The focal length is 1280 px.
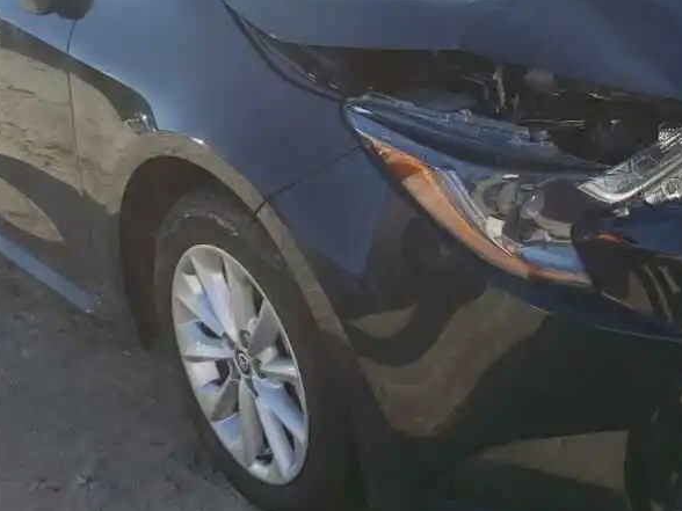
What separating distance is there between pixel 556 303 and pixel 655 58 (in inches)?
17.8

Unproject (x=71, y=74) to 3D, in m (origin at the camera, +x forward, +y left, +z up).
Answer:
(3.02, 0.63, 0.42)

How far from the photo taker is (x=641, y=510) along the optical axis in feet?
7.13

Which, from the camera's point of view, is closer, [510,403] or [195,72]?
[510,403]

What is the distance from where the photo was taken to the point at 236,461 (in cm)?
292

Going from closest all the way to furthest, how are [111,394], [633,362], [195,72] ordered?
[633,362] → [195,72] → [111,394]

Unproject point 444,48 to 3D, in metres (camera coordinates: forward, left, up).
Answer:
(2.20, -0.18, 0.36)

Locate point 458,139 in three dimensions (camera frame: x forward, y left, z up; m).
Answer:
(2.18, -0.20, 0.20)

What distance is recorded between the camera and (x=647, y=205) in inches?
81.7

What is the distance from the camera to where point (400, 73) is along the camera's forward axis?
231 centimetres

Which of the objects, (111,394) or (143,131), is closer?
(143,131)

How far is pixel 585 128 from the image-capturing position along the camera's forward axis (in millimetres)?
2218

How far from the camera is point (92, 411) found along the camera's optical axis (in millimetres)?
3508

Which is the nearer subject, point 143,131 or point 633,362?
point 633,362

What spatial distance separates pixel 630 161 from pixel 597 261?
0.21 meters

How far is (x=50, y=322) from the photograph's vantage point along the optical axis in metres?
4.08

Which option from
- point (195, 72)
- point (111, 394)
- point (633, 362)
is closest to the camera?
point (633, 362)

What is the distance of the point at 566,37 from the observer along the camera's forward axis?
2136 mm

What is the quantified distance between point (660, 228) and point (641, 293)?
11cm

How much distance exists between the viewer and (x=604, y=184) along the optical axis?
2.11 m

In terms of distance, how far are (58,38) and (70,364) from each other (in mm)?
1103

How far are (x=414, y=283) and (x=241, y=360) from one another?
0.68 m

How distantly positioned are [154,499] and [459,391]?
43.6 inches
